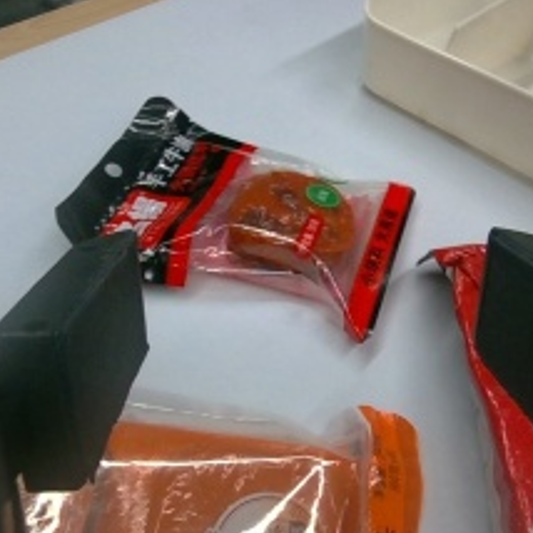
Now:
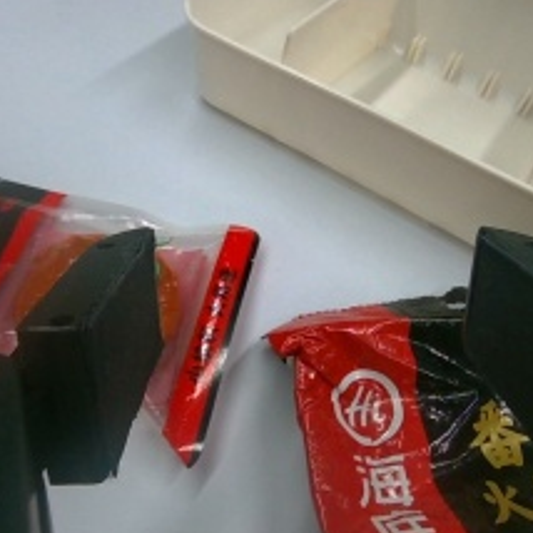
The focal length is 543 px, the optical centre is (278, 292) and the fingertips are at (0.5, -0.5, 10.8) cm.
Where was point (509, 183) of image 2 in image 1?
out of view
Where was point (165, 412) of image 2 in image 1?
[346, 299]
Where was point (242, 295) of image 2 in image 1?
[402, 232]
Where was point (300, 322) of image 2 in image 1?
[456, 247]
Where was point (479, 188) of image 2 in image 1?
out of view
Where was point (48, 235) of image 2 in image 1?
[249, 171]
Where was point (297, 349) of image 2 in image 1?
[458, 260]
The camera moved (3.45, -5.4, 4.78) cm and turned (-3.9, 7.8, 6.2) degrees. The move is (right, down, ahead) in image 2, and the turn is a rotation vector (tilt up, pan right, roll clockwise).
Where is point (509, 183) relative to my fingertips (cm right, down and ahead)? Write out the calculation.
Match in image 1: out of view, so can't triangulate
Estimated depth: about 21.4 cm
Right of the camera = (x - centre x) * depth / focal length = (509 - 278) * 21.4 / 543 = 9.1 cm
Down from the camera = (y - centre y) * depth / focal length = (183 - 292) * 21.4 / 543 = -4.3 cm
Offset = (right, down, depth) - fingertips = (9.1, -4.3, 21.4) - (0.5, -0.5, 10.8) = (8.6, -3.8, 10.6) cm
Is that point where the fingertips would close? no
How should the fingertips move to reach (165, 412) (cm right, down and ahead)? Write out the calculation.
Match in image 1: (346, 299)
Lens distortion: small
Without the rotation = (346, 299) rotated by (3.9, -7.8, -6.2) degrees = (270, 259)
Shift in y = 259 - 412 = -153 px
Pixels from centre = 259 - 292 = -33 px
Depth = (focal length * move down - pixels from centre * move ahead) / shift = (543 * (-5.4) - (-33) * 4.78) / (-153) = (-2932.2 - (-157.74)) / (-153) = -2774.46 / (-153) = 18.1 cm
Right of the camera = (x - centre x) * depth / focal length = (165 - 278) * 18.1 / 543 = -3.8 cm
Down from the camera = (y - centre y) * depth / focal length = (412 - 292) * 18.1 / 543 = 4.0 cm
Offset = (right, down, depth) - fingertips = (-3.8, 4.0, 18.1) - (0.5, -0.5, 10.8) = (-4.3, 4.5, 7.3) cm
Is that point where the fingertips would close? no
